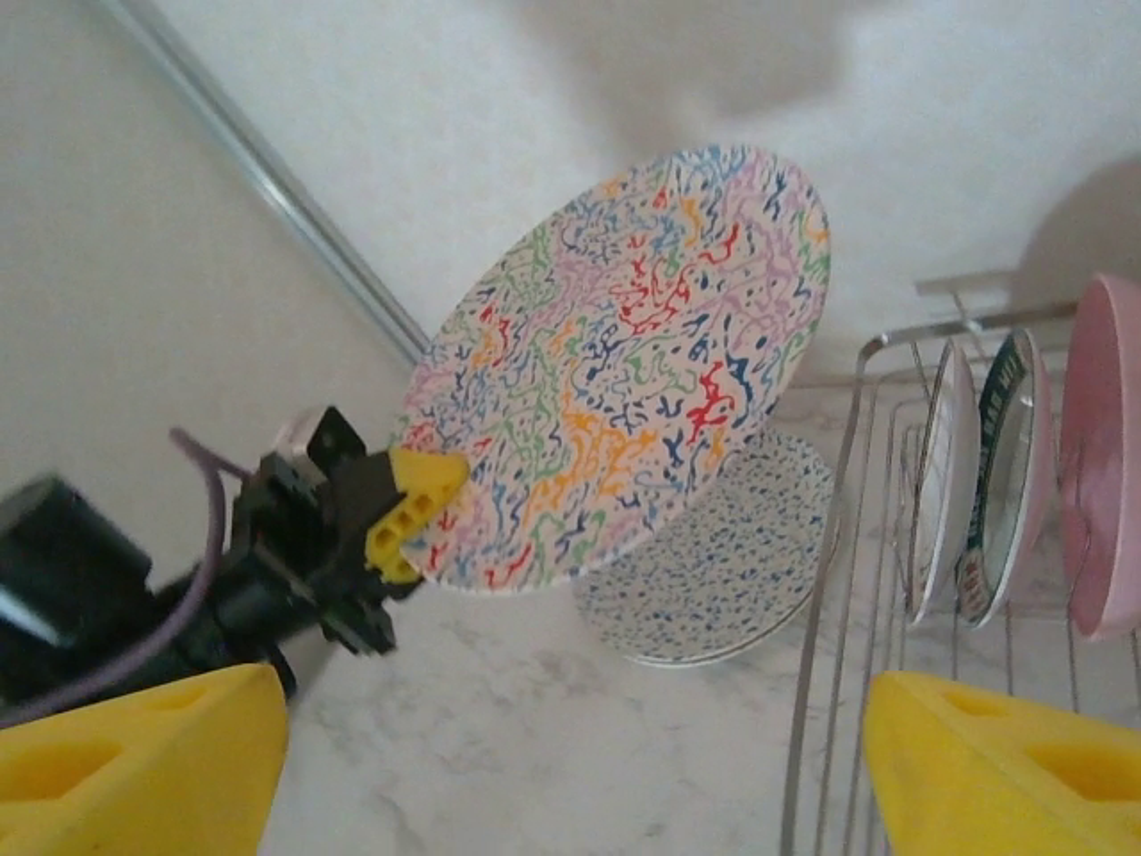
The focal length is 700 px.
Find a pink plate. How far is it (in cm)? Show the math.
Position in the image: (1102, 370)
Endpoints: (1100, 275), (1100, 637)
Size in the image = 637 - 275 = 362 px
Real size ≈ 18.3 cm
Depth = focal length × real size / size in the image = 700 × 18.3 / 362 = 35.4 cm
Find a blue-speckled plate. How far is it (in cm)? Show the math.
Position in the image: (722, 578)
Endpoints: (619, 651), (833, 481)
Size in the image = √((833 - 619)² + (651 - 481)²) = 273 px
Real size ≈ 22.6 cm
Depth = focal length × real size / size in the image = 700 × 22.6 / 273 = 57.9 cm
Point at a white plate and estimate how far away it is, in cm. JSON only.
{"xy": [940, 557], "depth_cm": 36.7}
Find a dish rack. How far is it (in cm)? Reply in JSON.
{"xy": [1027, 655], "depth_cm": 43.6}
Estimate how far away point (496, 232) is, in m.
0.730
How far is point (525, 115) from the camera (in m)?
0.594
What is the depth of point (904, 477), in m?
0.564
